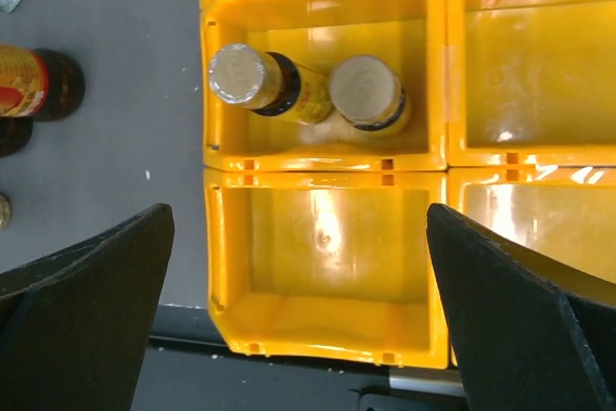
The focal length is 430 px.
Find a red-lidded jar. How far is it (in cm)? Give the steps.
Position in the image: (10, 80)
Opposite edges: (16, 116), (25, 48)
Apparent span = √((25 - 16)² + (116 - 48)²) = 69 px
Real span ≈ 5.5 cm
Depth = focal length × real span / apparent span = 430 × 5.5 / 69 = 34.3 cm
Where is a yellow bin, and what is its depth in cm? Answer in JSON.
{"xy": [321, 270], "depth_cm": 34.6}
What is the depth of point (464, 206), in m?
0.248
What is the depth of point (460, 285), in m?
0.117
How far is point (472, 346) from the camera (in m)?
0.109
